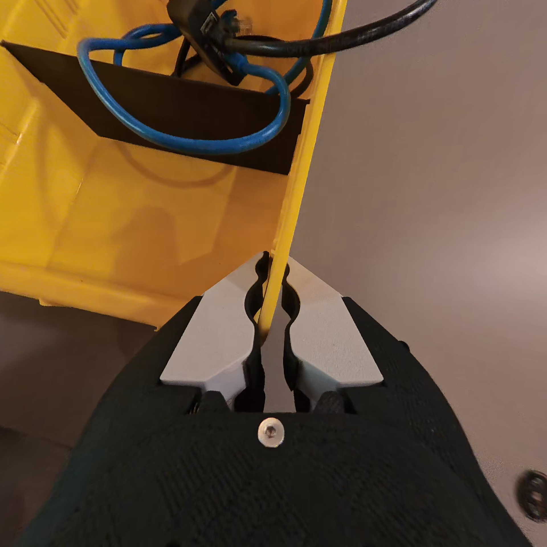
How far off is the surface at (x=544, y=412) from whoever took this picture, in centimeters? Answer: It's 19 centimeters away.
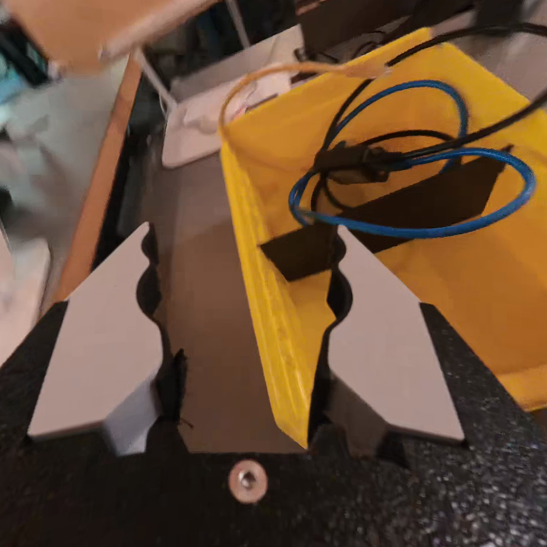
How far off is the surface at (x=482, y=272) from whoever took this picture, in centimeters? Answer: It's 28 centimeters away.
